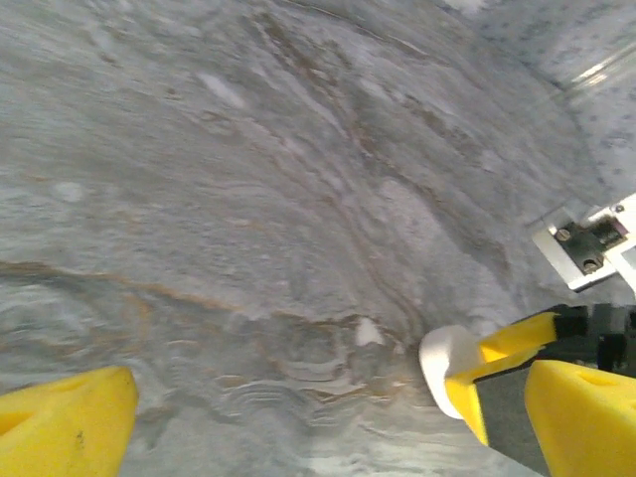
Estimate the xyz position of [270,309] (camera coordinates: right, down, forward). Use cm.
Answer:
(-2.8, 3.8, 21.3)

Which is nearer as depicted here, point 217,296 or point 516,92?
point 217,296

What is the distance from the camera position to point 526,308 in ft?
1.213

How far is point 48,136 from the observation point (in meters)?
0.178

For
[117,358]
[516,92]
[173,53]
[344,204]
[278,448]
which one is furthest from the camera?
[516,92]

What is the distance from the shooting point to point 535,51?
0.669 m

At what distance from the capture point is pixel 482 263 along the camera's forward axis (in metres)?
0.352

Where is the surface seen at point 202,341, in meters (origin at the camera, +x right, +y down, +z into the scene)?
(-0.058, 0.049, 0.186)

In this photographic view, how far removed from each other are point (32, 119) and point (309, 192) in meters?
0.152

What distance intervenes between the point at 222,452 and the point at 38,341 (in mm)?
89

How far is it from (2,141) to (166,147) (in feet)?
0.229

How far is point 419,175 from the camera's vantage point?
34.4 cm

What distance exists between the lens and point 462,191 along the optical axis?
37.8 cm

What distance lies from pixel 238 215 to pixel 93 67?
0.107m

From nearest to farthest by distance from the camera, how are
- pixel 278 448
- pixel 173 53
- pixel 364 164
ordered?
pixel 278 448 < pixel 173 53 < pixel 364 164

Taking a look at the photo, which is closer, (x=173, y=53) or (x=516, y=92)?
(x=173, y=53)

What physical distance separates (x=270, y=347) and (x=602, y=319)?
0.175 meters

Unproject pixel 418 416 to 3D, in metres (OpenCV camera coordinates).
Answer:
(0.061, 0.113, 0.247)

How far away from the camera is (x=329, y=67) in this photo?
1.058 ft

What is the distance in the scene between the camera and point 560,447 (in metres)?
0.081

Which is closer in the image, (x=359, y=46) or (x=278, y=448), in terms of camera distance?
(x=278, y=448)

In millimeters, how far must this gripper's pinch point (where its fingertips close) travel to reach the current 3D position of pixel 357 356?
149

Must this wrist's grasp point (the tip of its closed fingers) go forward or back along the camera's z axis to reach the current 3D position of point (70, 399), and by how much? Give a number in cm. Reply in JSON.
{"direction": "back", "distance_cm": 2.0}

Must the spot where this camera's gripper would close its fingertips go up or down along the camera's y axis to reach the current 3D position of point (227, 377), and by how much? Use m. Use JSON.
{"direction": "down", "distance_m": 0.031}

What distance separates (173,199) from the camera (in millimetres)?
203

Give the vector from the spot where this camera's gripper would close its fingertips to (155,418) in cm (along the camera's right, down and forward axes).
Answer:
(-7.2, 4.1, 7.1)

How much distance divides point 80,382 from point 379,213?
23.8 centimetres
